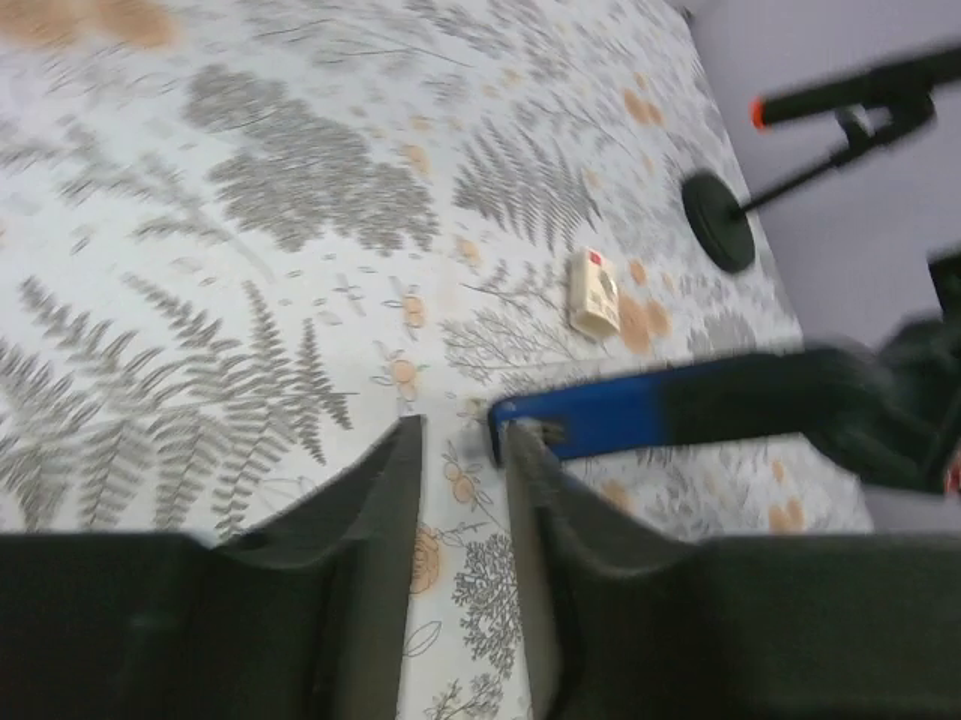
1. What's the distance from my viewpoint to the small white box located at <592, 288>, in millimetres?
Approx. 367 millimetres.
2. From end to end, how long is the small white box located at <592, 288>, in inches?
Approx. 2.3 inches.
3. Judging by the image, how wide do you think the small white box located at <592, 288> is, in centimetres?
Approx. 3.2 centimetres.
